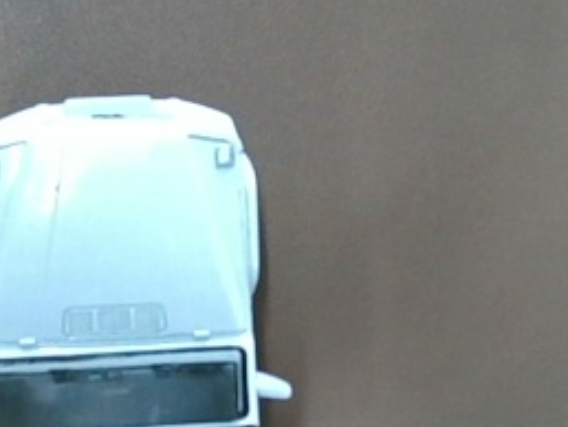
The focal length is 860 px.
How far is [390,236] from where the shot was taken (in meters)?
0.180

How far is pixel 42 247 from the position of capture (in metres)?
0.138

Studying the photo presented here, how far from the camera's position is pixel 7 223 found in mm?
138

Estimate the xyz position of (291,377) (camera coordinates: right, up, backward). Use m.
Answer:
(0.001, -0.034, -0.179)

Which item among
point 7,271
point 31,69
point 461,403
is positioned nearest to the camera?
point 7,271

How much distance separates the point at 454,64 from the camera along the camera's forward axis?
17.9 centimetres

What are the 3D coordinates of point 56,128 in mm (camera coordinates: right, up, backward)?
(-38, 14, -141)

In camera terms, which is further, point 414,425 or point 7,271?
point 414,425

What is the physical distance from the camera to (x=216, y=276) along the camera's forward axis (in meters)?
0.143

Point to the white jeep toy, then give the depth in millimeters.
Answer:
(111, 280), 139 millimeters

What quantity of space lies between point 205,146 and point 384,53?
0.050 m

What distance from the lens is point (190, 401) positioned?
13.4 cm

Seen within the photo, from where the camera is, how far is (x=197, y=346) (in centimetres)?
14.0

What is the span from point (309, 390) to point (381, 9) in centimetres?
7.9

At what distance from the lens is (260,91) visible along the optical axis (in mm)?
173

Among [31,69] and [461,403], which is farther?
[461,403]

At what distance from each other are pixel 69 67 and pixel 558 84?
10.0cm

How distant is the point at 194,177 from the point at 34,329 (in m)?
0.037
